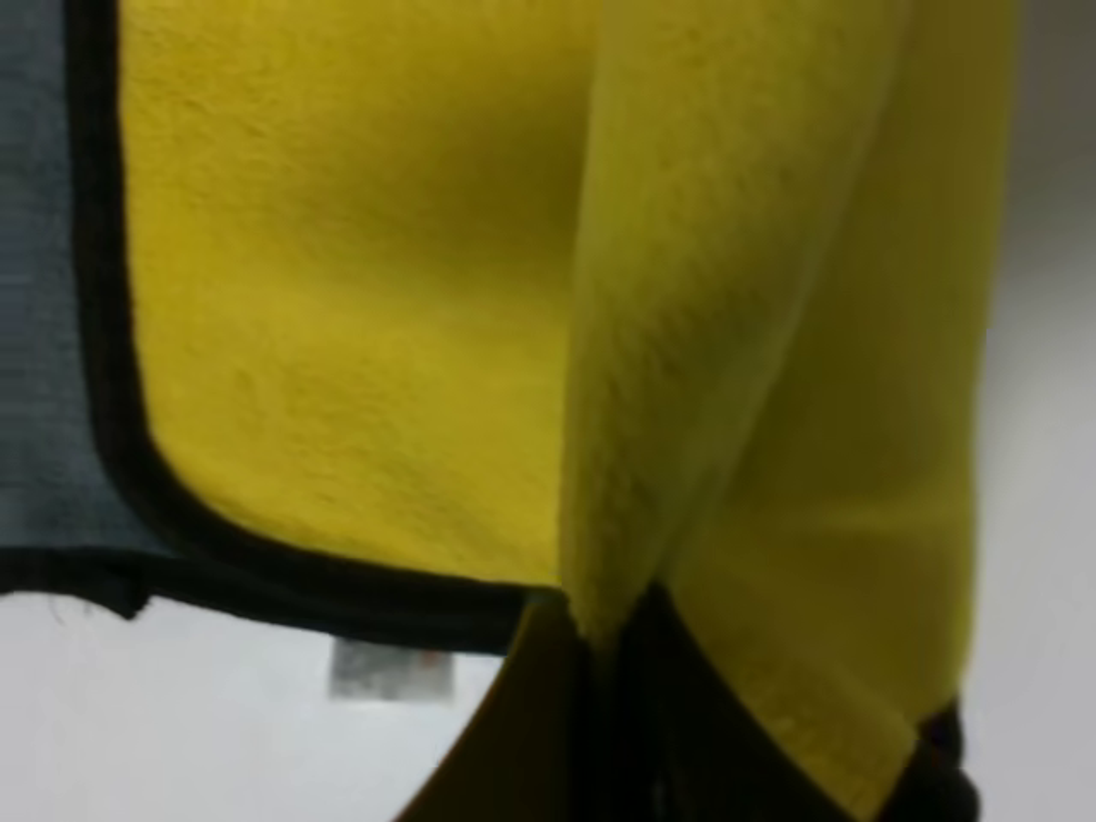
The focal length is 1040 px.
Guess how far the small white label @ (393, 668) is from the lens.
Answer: I'd say 20.9 cm.
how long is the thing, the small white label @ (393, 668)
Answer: Around 2.5 cm, longest side.
